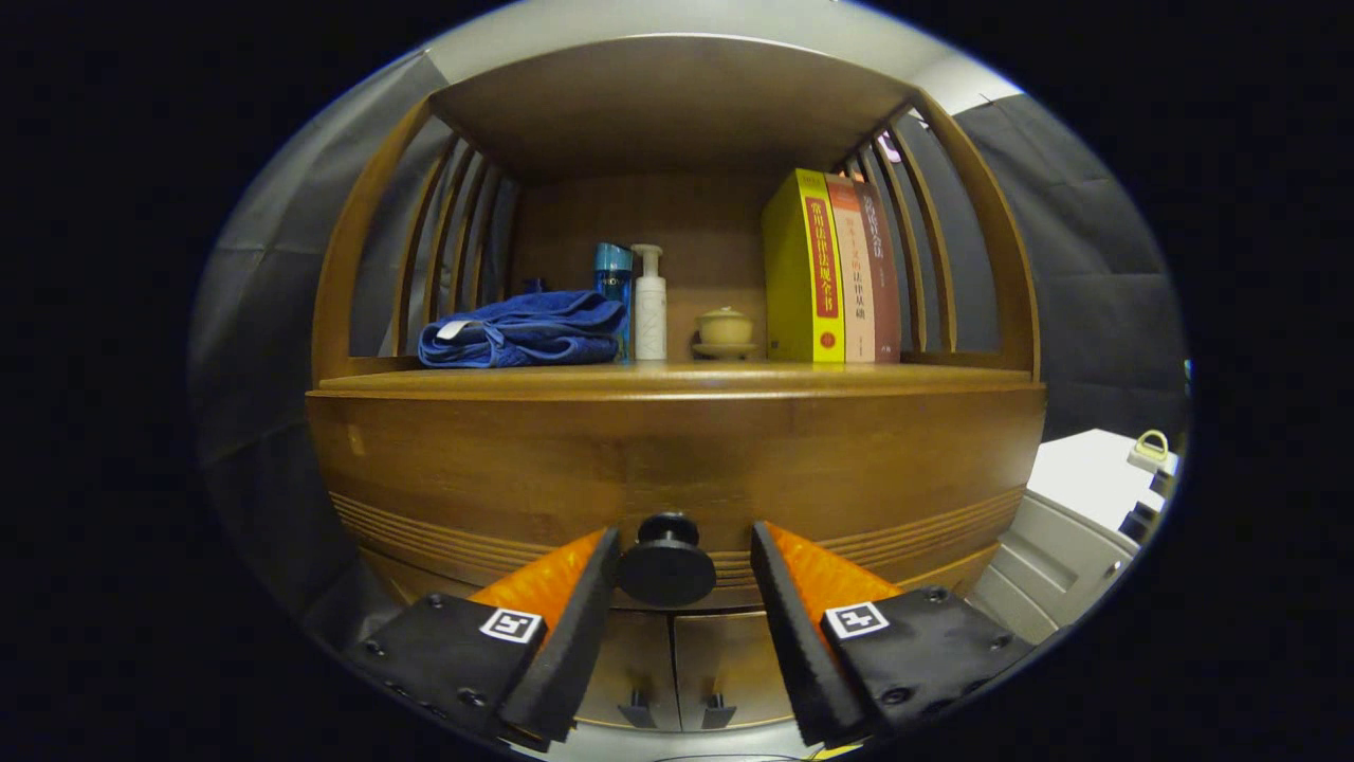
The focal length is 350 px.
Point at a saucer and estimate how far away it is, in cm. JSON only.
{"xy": [721, 350], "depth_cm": 45.3}
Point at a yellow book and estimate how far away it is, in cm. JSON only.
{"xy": [806, 326], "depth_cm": 37.4}
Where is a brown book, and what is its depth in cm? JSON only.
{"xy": [872, 204], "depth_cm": 33.5}
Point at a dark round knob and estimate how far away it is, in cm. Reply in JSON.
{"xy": [664, 573], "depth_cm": 12.5}
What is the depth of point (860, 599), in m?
0.077
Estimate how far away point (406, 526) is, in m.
0.157
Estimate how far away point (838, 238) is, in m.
0.341
